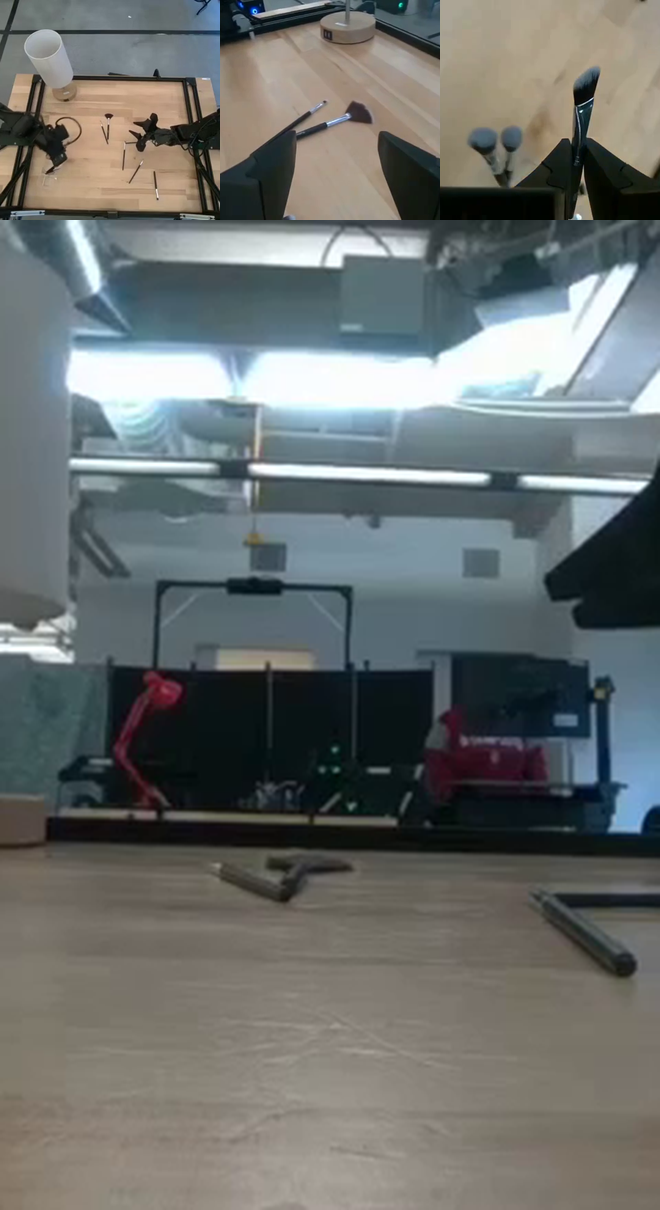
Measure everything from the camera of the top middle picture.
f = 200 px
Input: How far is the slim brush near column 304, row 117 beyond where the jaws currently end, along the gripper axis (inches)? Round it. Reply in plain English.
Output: The fingertips would draw even with the slim brush near column 304, row 117 after a forward move of 7 in.
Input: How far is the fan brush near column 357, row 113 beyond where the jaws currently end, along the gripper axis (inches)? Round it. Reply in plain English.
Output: The fingertips would draw even with the fan brush near column 357, row 113 after a forward move of 7 in.
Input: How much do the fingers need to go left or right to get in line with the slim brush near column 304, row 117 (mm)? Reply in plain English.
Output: Measured sideways from the fingers, the position of the slim brush near column 304, row 117 is 32 mm to the left.
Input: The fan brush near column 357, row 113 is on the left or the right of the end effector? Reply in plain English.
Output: The side of the gripper that the fan brush near column 357, row 113 is on is the right.
